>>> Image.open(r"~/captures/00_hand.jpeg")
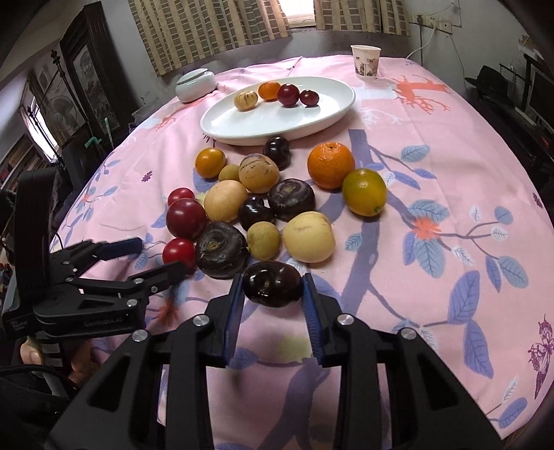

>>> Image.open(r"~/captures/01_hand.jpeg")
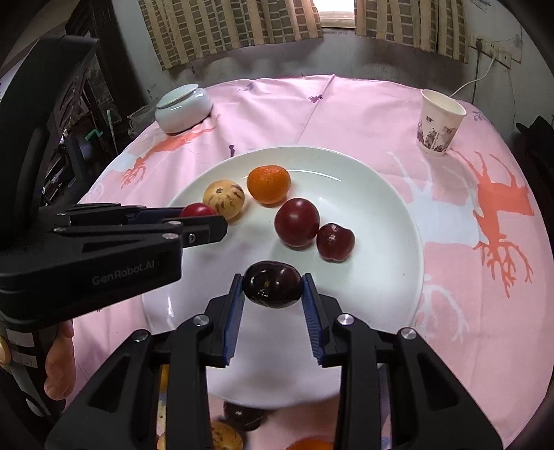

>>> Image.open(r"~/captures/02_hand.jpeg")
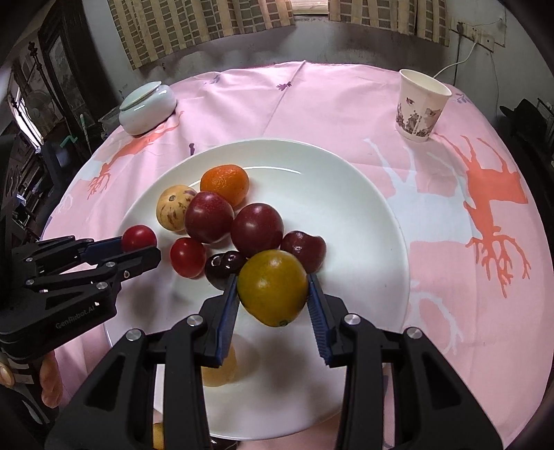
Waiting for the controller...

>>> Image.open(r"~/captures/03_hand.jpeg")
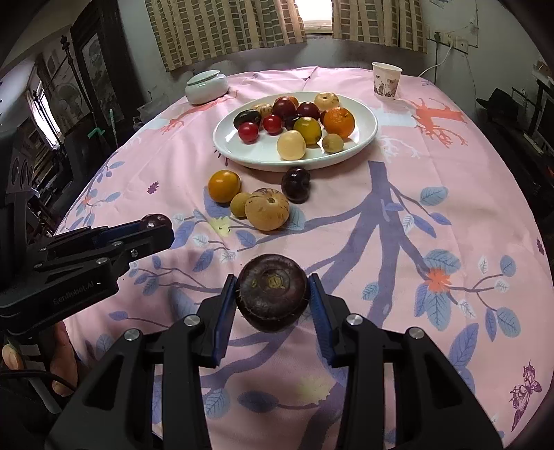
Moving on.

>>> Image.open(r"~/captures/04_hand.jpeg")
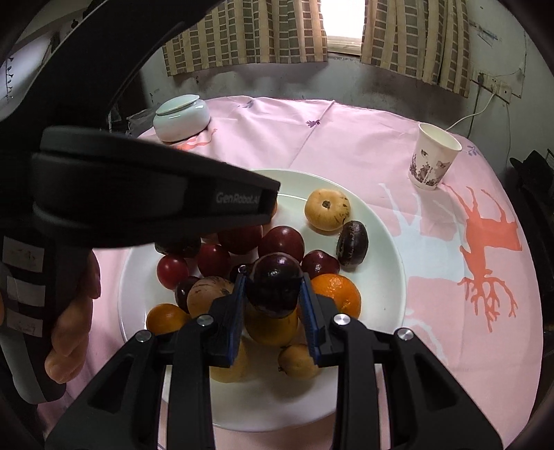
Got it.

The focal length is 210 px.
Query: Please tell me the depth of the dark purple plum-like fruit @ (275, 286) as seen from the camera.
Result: 104 mm.
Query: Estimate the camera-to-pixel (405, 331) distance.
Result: 62 mm.
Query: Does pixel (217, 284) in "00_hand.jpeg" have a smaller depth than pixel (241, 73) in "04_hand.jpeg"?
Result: Yes.
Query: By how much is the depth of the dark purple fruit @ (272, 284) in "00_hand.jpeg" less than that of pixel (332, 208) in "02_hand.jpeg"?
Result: 68 mm.
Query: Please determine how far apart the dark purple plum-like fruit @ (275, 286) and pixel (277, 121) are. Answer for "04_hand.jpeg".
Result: 395 mm.
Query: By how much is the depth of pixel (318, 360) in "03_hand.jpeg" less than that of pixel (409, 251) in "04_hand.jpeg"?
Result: 62 mm.
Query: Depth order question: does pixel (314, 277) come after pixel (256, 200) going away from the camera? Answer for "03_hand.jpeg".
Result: No.
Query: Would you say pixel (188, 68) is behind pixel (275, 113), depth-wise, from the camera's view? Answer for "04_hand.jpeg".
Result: Yes.
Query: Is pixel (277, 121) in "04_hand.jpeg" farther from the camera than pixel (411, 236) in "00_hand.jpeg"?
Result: Yes.
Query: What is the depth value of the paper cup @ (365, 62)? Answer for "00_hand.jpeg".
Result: 343 mm.
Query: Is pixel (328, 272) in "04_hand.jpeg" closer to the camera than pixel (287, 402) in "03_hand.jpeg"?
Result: No.
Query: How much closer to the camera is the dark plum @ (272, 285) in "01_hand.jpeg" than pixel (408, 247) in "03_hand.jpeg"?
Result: 68 mm.
